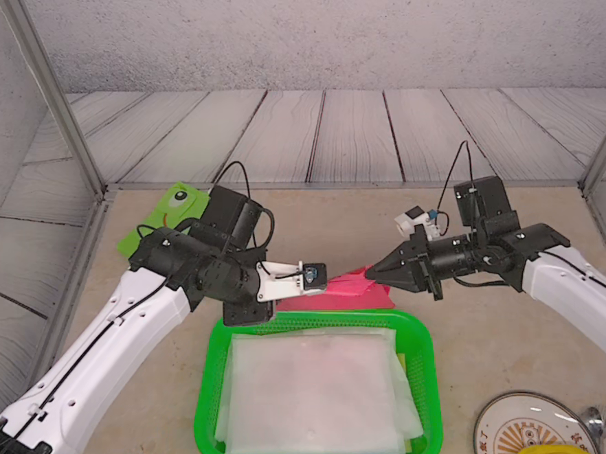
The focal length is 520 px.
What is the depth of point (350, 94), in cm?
108.8
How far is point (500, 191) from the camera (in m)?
0.680
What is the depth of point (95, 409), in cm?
44.9
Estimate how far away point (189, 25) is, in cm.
97.4
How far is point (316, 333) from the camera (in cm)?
90.2
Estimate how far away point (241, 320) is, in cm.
68.2
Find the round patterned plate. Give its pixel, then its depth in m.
(510, 424), 0.865 m
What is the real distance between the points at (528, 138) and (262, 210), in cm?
79.8
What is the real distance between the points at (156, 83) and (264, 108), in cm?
22.6
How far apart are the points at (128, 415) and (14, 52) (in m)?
0.689
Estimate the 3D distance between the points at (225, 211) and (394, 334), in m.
0.439
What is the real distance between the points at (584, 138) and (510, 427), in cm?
68.5
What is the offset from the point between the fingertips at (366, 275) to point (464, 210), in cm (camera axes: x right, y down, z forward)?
12.6, -9.6, -7.0
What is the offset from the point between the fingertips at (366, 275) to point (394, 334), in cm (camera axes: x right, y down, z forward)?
6.1, 11.4, 12.2
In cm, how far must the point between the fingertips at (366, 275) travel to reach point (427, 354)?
20.0
